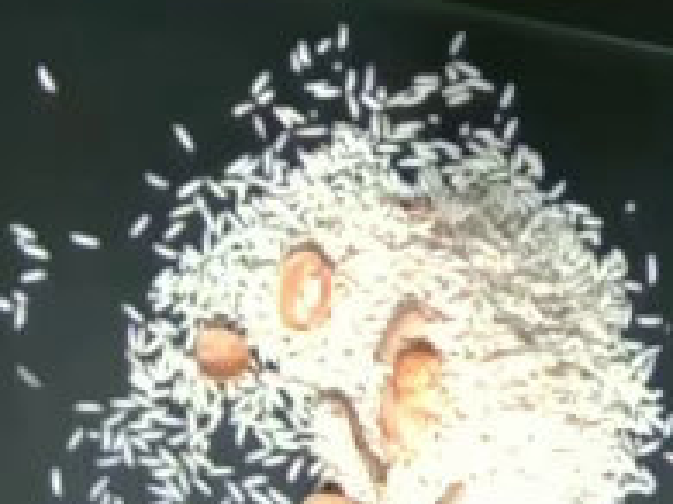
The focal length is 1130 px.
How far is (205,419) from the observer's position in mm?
279

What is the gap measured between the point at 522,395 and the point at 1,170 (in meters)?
0.137

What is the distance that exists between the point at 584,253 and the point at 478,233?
0.088 feet

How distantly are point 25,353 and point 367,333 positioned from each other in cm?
8.2

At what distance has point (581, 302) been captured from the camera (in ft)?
0.886

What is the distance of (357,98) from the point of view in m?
0.276

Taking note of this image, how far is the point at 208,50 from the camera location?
0.279 m

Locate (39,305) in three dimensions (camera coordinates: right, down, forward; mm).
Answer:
(-70, 13, 283)

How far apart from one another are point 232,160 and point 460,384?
0.254 feet

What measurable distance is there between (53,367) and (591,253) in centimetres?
13.3

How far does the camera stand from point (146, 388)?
0.280m

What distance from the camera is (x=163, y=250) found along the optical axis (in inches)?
11.02

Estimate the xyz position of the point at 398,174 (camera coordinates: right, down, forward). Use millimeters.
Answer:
(16, -19, 274)

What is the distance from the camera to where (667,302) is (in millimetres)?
270

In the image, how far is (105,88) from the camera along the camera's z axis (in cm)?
28.1

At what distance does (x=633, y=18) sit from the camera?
0.262 meters

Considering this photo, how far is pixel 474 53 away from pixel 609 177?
4.5 centimetres

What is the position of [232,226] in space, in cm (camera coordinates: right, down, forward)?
(-2.4, -0.6, 27.8)
